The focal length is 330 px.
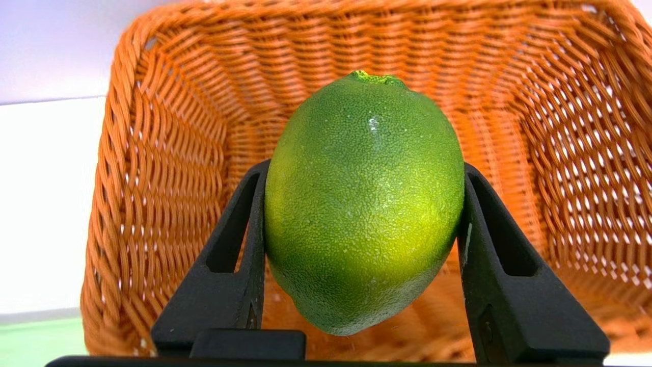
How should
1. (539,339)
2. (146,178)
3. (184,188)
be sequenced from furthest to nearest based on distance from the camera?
1. (184,188)
2. (146,178)
3. (539,339)

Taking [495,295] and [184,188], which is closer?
[495,295]

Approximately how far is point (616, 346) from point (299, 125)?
15.6cm

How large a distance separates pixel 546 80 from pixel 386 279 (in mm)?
210

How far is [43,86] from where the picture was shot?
0.832 ft

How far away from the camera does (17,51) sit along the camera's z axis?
0.723 feet

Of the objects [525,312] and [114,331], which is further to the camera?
[114,331]

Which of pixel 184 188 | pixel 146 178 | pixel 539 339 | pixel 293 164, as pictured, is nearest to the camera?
pixel 539 339

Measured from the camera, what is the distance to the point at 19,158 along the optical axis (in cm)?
25.4

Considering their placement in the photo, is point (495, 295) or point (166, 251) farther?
point (166, 251)

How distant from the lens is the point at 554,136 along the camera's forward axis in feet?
0.73

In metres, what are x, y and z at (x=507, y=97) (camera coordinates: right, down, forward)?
(0.133, -0.066, 0.245)

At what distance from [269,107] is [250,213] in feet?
0.52

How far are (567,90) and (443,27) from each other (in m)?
0.09

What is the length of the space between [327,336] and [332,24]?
0.17 m

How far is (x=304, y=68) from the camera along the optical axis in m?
0.22

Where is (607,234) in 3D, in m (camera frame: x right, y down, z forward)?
(0.162, 0.028, 0.190)

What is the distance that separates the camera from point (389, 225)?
0.282 ft

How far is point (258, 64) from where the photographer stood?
0.711 ft

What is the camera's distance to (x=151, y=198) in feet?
0.57

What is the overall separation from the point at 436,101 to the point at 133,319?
0.23m

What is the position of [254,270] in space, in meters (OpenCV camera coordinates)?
(-0.019, 0.022, 0.086)

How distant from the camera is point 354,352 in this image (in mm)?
145
